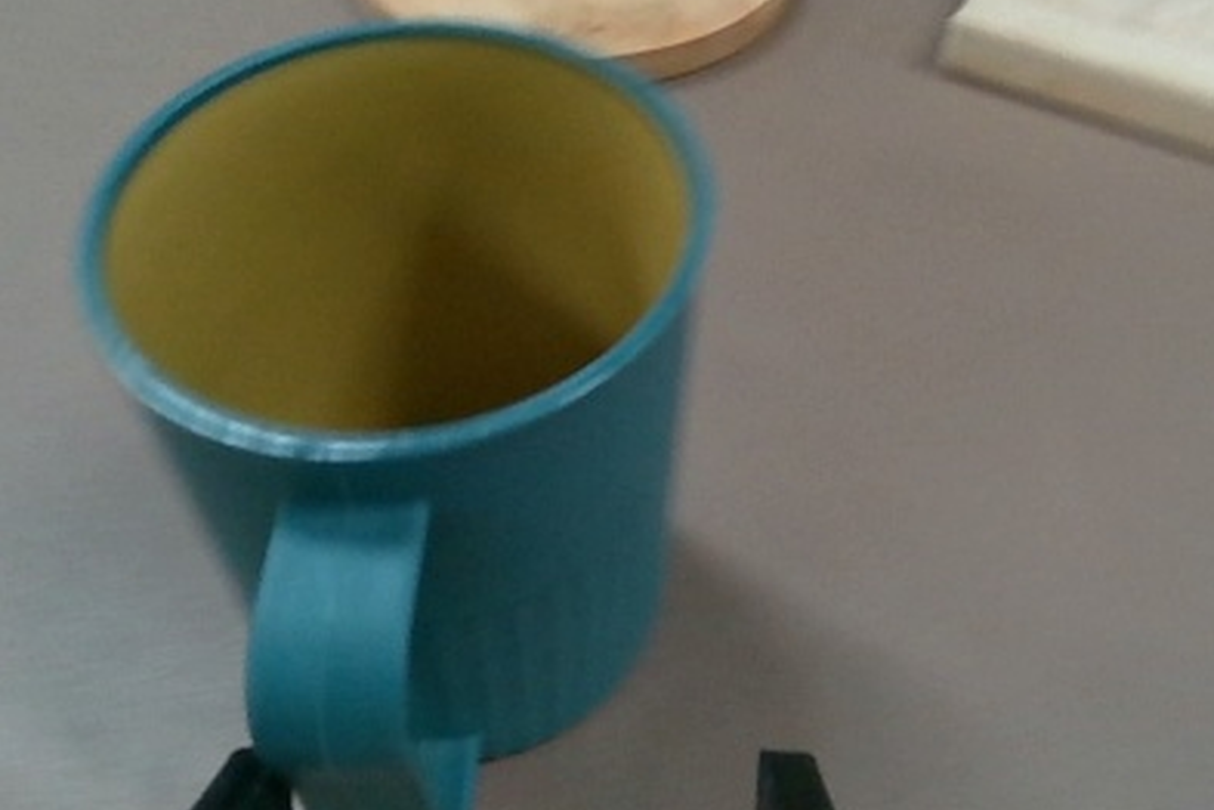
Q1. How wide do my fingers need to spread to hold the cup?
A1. About 6.4 cm

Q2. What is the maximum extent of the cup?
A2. About 11.6 cm

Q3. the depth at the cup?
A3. About 20.7 cm

